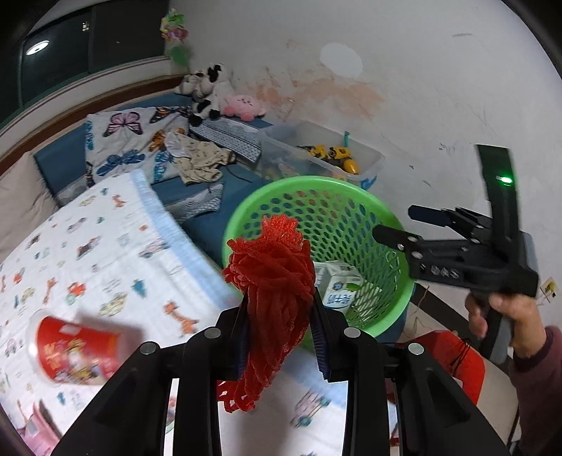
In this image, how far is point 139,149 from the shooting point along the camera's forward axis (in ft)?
2.69

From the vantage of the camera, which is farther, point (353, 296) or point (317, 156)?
point (317, 156)

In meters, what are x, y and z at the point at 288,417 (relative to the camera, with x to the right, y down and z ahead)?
(0.009, 0.178, 0.160)

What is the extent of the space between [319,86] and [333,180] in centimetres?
69.4

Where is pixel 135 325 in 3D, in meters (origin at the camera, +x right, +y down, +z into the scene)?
(-0.170, 0.103, 0.199)

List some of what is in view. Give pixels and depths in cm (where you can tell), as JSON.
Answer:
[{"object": "red stool", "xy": [457, 358]}, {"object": "red cup", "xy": [77, 347]}, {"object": "patterned quilt", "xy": [105, 253], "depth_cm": 25.5}, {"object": "green perforated basket", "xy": [386, 210], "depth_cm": 32.1}]

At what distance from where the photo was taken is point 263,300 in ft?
0.31

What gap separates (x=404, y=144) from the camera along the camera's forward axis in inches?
26.57

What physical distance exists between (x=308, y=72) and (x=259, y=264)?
992 mm

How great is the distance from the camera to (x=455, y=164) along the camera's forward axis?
56.9 cm

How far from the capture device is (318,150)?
0.70 meters

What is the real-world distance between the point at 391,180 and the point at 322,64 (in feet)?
1.91

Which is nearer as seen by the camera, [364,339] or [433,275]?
[364,339]

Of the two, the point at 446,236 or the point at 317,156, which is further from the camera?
the point at 446,236

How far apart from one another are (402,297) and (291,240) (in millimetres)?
208

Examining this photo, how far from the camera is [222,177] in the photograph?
36.50 inches

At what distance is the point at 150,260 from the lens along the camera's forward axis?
26.3 cm

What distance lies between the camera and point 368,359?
0.06 meters
